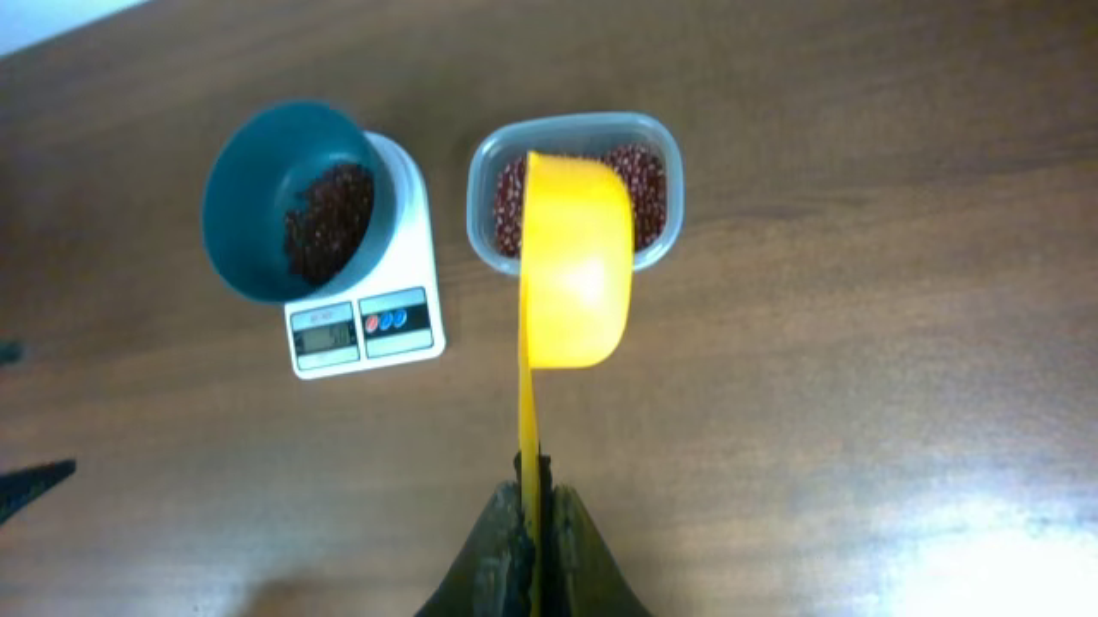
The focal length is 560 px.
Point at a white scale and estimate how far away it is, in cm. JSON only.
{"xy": [364, 328], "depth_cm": 50.4}
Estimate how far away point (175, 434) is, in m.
0.568
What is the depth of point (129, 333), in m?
0.603
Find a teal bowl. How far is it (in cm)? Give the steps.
Location: (299, 137)
Edges: (281, 104), (311, 297)
Size in the image = sqrt((311 - 281)^2 + (297 - 104)^2) = 195 px
Physical size: about 16.4 cm
Distance = focal length * physical size / size in the image = 560 * 16.4 / 195 = 47.1 cm
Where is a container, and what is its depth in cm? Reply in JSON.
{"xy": [585, 134], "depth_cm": 42.7}
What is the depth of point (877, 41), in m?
0.439
